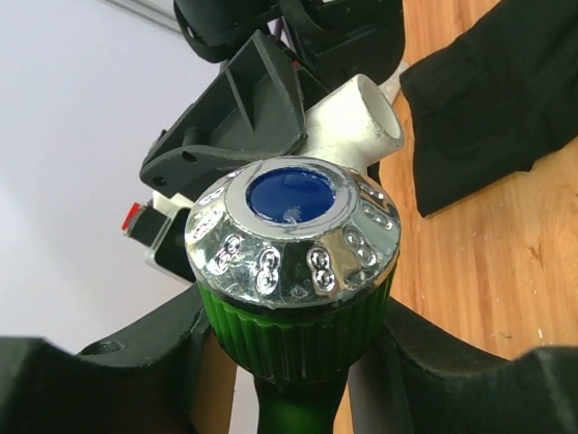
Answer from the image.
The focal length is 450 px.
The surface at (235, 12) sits 268 mm from the camera.
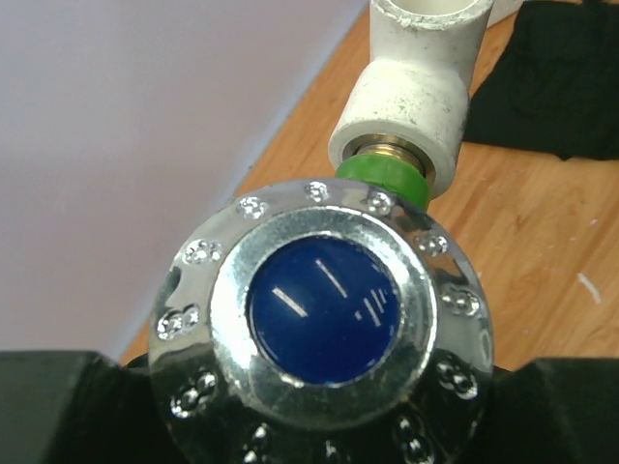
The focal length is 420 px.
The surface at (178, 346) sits 62 mm from the camera.
